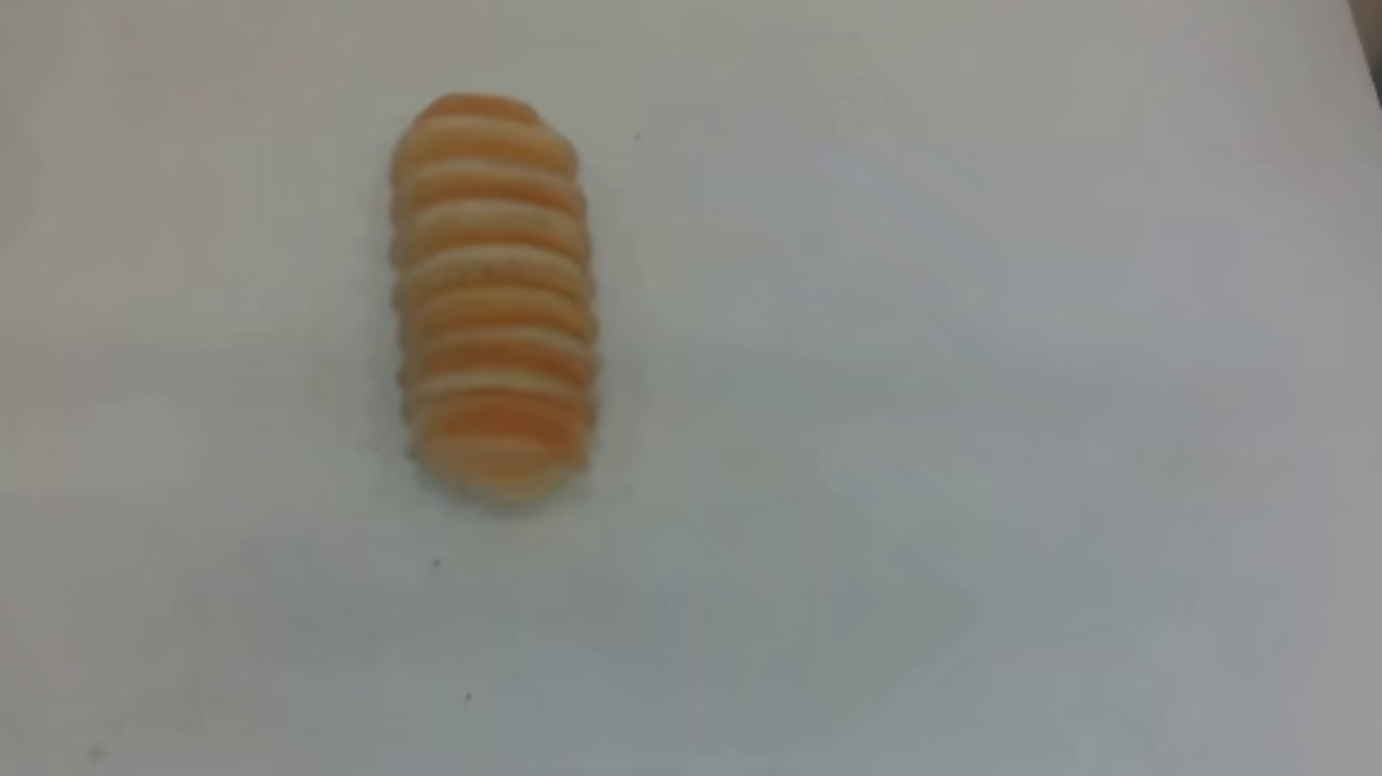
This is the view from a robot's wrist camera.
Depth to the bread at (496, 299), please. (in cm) 44.7 centimetres
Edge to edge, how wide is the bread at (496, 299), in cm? 6.3 centimetres
